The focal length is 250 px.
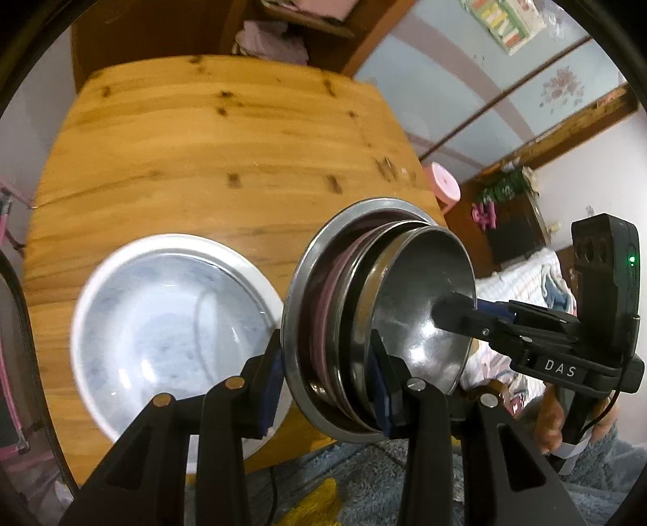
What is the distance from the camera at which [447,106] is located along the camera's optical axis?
868 mm

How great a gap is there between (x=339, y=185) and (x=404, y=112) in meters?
0.90

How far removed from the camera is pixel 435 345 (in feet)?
0.52

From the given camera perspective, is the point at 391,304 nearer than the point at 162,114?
Yes

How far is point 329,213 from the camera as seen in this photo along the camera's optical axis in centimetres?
31.5

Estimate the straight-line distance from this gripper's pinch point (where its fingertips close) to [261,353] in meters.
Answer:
0.10

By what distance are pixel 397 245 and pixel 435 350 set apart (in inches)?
3.78

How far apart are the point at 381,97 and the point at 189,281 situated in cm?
59.4

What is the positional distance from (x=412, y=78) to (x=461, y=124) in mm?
526

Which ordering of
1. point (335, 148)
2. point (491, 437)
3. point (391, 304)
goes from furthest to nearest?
point (335, 148), point (391, 304), point (491, 437)

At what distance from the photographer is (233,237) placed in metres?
0.25

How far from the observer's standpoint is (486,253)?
1823 mm

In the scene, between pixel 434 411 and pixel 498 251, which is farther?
pixel 498 251

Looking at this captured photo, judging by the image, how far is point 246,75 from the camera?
0.33 m

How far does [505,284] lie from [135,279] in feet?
4.19

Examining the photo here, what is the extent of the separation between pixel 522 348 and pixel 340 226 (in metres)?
0.12

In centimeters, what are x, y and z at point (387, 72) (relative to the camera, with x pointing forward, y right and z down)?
(66.1, 24.2, -74.0)

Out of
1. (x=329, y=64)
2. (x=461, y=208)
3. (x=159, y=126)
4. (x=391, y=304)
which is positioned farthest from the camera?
(x=461, y=208)

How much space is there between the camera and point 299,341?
11.3cm

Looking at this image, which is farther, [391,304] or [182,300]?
[182,300]

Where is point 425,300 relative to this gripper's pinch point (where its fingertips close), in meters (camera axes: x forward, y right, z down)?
(0.028, 0.071, -0.018)

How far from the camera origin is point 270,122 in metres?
0.32

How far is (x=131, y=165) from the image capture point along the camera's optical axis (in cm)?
21.3

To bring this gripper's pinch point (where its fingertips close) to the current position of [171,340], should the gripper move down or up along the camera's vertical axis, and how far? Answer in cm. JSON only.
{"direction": "down", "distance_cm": 2.3}

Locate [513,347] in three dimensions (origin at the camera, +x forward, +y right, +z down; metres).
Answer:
(0.105, 0.108, 0.041)

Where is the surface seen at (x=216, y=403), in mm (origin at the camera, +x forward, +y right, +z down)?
(66, -33, 40)

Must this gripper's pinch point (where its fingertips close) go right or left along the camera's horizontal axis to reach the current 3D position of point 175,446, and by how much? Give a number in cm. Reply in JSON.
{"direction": "left", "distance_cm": 4.5}
